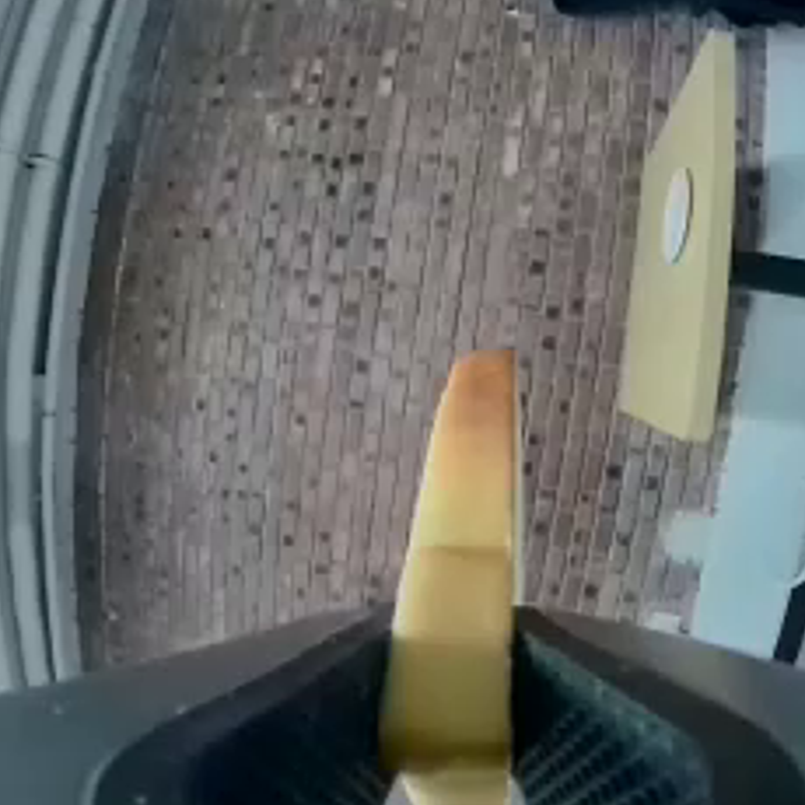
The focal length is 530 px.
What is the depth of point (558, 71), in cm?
151.4
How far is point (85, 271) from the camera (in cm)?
181.9
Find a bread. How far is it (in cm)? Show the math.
Position in the image: (456, 572)
Endpoints: (395, 604), (511, 609)
Apparent size = √((511 - 395)² + (609 - 604)²) = 116 px
Real size ≈ 2.3 cm
Distance from the camera = focal length × real size / apparent size = 530 × 2.3 / 116 = 10.5 cm
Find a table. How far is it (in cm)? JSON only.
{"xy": [684, 327], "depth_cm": 80.2}
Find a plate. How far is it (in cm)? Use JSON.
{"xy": [677, 215], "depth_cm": 86.4}
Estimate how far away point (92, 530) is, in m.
1.881
